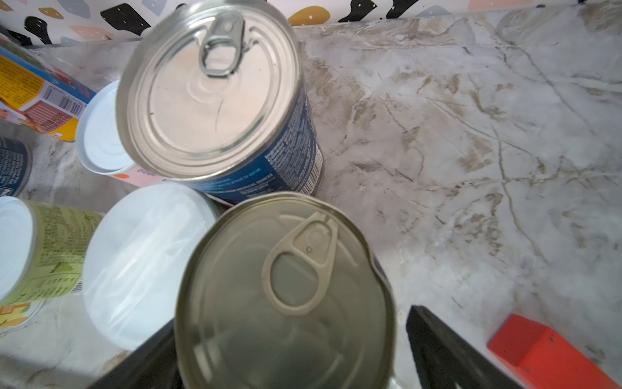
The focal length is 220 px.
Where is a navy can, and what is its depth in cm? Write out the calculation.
Position in the image: (286, 293)
Opposite edges: (180, 291), (390, 291)
Size in pixels = 390 - 180 = 210 px
True size ~ 6.9 cm
Depth = focal length * true size / size in pixels = 220 * 6.9 / 210 = 7.2 cm
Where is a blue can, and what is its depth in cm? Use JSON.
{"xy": [215, 90], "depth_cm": 9.8}
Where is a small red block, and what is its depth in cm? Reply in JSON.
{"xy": [545, 353], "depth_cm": 11.7}
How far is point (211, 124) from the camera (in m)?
0.093
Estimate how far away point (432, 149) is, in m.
0.180
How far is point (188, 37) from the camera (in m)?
0.106
